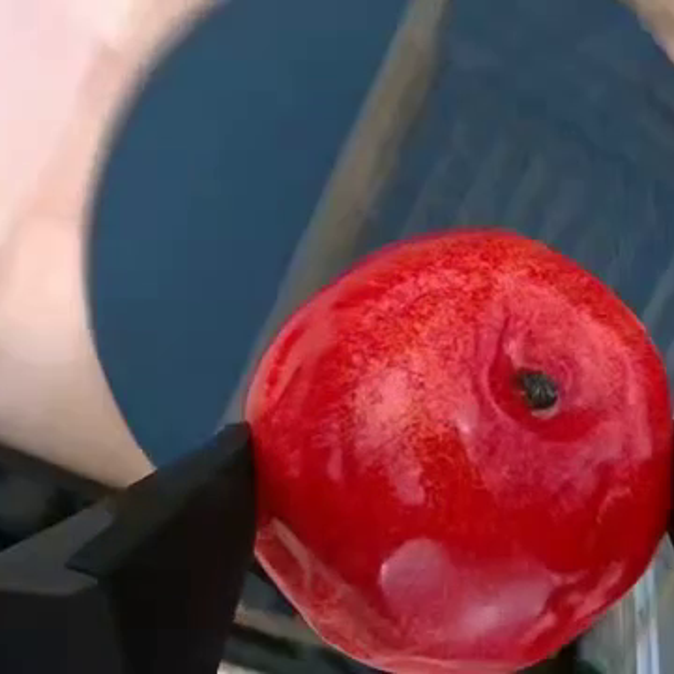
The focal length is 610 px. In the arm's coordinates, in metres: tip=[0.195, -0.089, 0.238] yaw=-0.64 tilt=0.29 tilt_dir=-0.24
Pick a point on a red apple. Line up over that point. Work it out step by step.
Red apple: pixel (461, 409)
Going straight down, the gripper lands at: (457, 448)
Error right in the image ~ -0.008 m
Error up in the image ~ 0.015 m
Image right, in the arm's axes = (cos(yaw), sin(yaw)) = (cos(-0.64), sin(-0.64)) = (0.802, -0.597)
Image up, in the arm's axes = (-sin(yaw), cos(yaw)) = (0.597, 0.802)
Move = error right * image right + error up * image up = -0.008 * (0.802, -0.597) + 0.015 * (0.597, 0.802) = (0.003, 0.017) m
Target = tip + move = (0.195, -0.089) + (0.003, 0.017) = (0.198, -0.072) m
Distance to move = sqrt(0.003**2 + 0.017**2) = 0.017 m
Lined up already (within 0.02 m)? 0.017 < 0.02, so yes
